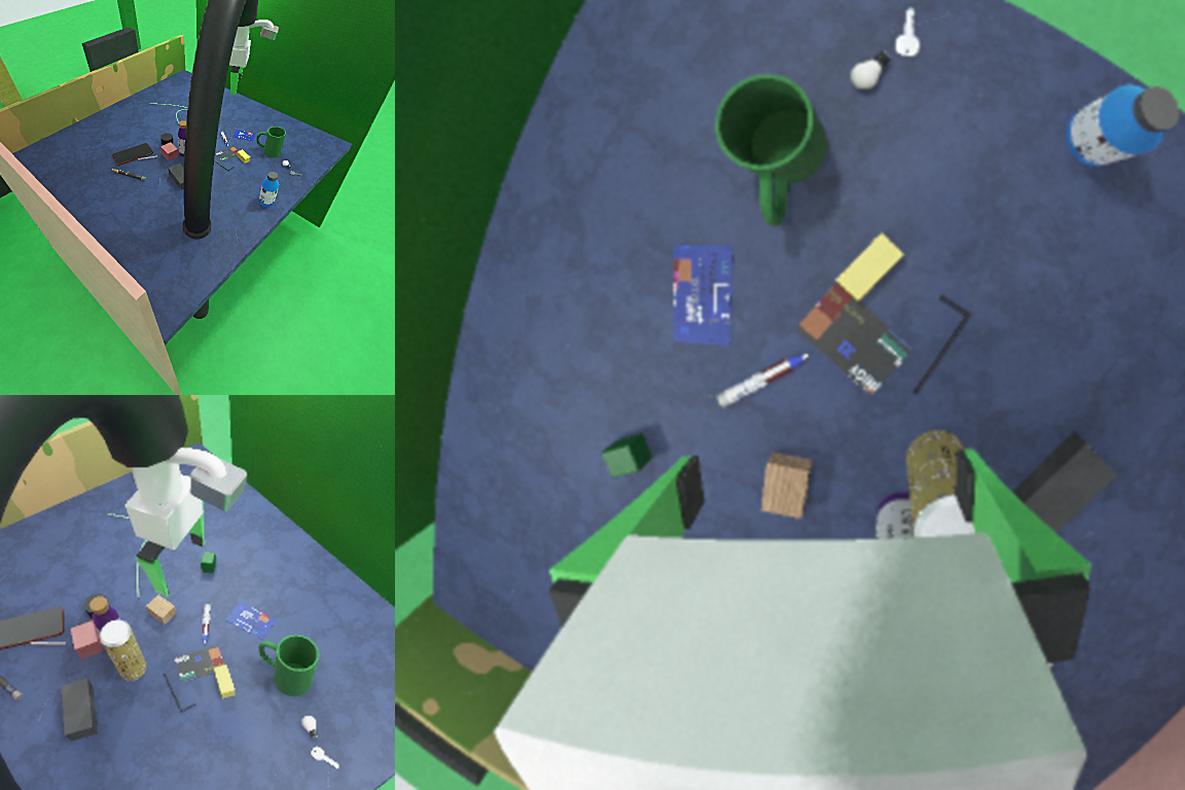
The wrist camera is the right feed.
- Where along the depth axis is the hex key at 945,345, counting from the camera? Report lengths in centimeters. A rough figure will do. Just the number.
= 44
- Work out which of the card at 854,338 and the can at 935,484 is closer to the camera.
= can
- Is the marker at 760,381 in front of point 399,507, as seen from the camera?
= yes
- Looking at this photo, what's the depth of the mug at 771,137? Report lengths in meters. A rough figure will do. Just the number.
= 0.41
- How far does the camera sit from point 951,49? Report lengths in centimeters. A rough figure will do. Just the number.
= 37
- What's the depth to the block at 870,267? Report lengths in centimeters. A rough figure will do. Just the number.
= 41
